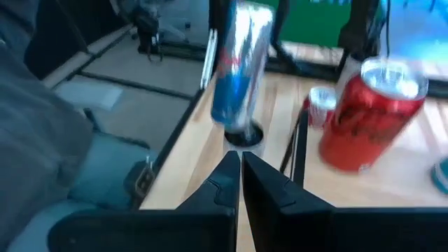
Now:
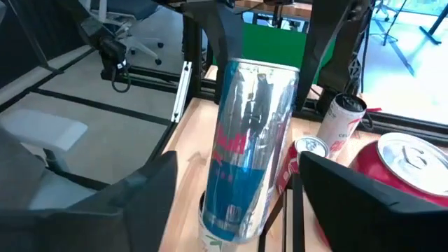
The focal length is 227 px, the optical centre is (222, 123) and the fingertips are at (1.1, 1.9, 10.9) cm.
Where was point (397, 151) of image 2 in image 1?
[377, 73]
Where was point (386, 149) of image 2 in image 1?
[368, 72]
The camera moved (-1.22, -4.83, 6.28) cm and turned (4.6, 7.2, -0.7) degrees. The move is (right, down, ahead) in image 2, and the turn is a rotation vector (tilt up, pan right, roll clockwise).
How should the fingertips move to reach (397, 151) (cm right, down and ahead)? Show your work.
Match in image 1: (377, 73)
Lens distortion: small
With the camera's turn undone = (377, 73) rotated by (-4.6, -7.2, 0.7) degrees = (337, 96)
Parallax in x = 337 - 397 = -60 px
Pixels from centre = 337 - 222 = 115 px
Depth = (focal length × move right - pixels from centre × move ahead) / parallax = (227 × (-1.22) - 115 × 6.28) / (-60) = (-276.94 - 722.2) / (-60) = -999.14 / (-60) = 16.7 cm
Right of the camera ≈ 13.1 cm
Down from the camera ≈ 2.1 cm
Offset = (right, down, depth) - fingertips = (13.1, 2.1, 16.7) - (1.1, 1.9, 10.9) = (12.0, 0.2, 5.8) cm
Is that point where the fingertips would close? no
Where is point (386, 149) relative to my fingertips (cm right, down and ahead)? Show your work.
Match in image 1: (368, 72)
Lens distortion: small
With the camera's turn undone = (368, 72) rotated by (-4.6, -7.2, 0.7) degrees = (329, 95)
Parallax in x = 329 - 386 = -57 px
Pixels from centre = 329 - 222 = 107 px
Depth = (focal length × move right - pixels from centre × move ahead) / parallax = (227 × (-1.22) - 107 × 6.28) / (-57) = (-276.94 - 671.96) / (-57) = -948.9 / (-57) = 16.6 cm
Right of the camera = (x - centre x) × depth / focal length = (386 - 222) × 16.6 / 227 = 12.0 cm
Down from the camera = (y - centre y) × depth / focal length = (149 - 123) × 16.6 / 227 = 1.9 cm
Offset = (right, down, depth) - fingertips = (12.0, 1.9, 16.6) - (1.1, 1.9, 10.9) = (10.9, 0.0, 5.7) cm
Is that point where the fingertips would close? no
